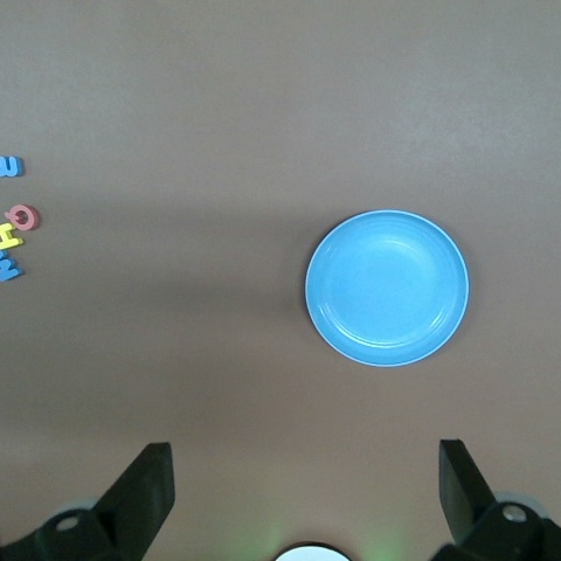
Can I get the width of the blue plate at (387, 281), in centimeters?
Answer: About 19.6 centimetres
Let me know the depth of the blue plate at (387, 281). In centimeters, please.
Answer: About 56.4 centimetres
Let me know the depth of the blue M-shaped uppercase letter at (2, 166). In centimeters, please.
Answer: About 56.0 centimetres
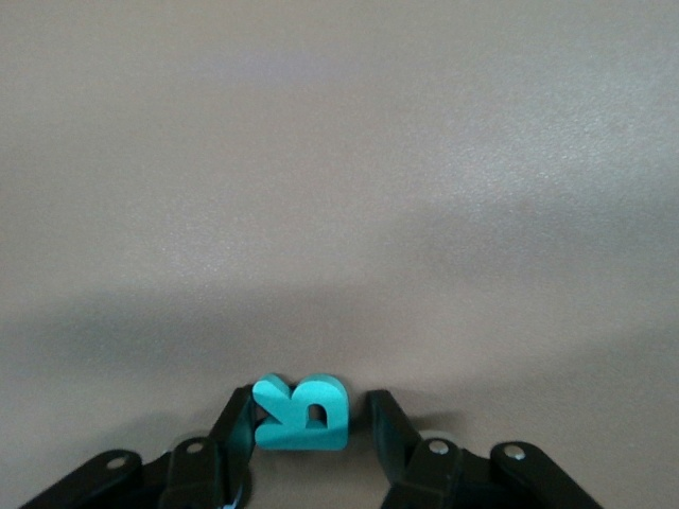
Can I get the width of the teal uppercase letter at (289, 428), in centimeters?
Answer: About 2.9 centimetres
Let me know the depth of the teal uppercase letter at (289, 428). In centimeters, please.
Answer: About 14.8 centimetres
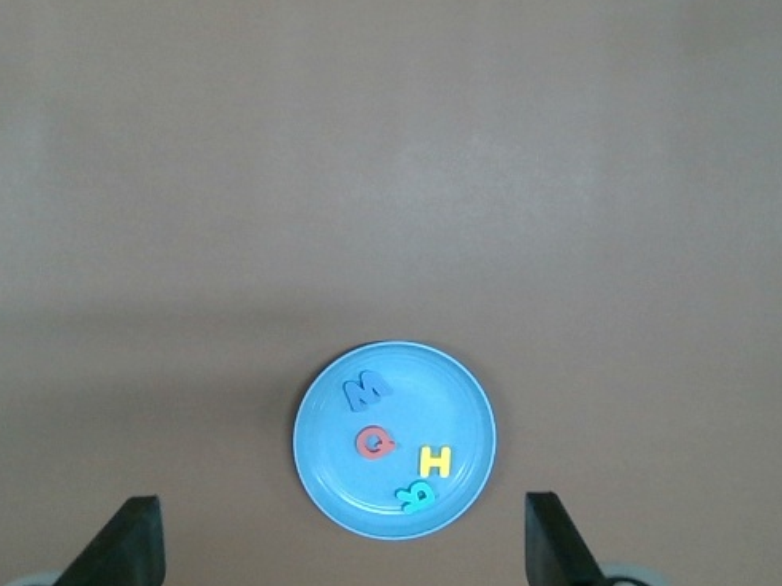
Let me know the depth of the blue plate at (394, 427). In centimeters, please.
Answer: About 61.6 centimetres
